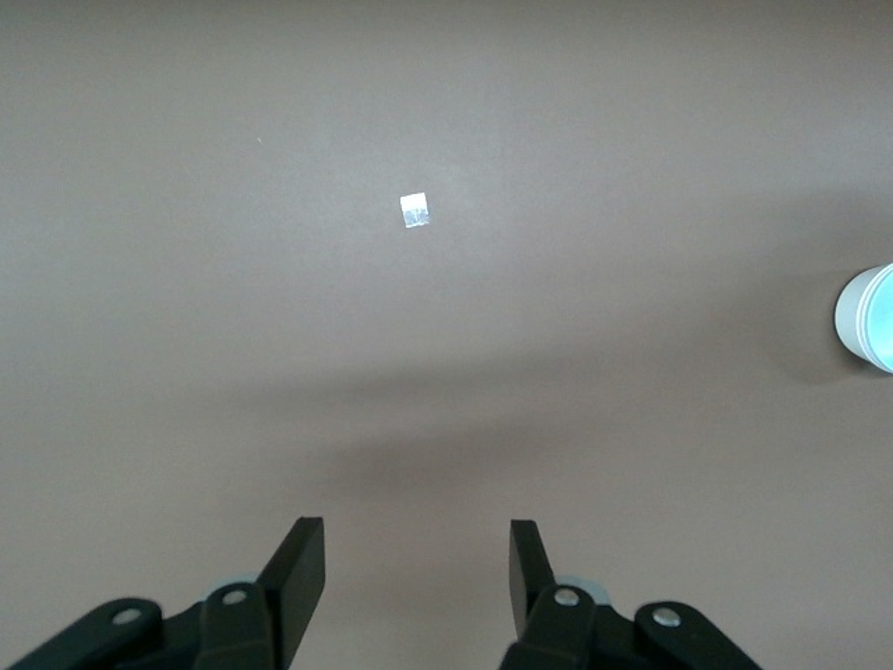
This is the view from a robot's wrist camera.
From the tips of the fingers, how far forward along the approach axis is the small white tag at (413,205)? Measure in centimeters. About 38.3 cm along the axis.
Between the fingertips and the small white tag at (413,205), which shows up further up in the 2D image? The small white tag at (413,205) is further up in the 2D image.
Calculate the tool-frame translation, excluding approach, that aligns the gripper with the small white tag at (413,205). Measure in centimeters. It's 2.7 cm to the left and 16.2 cm up.
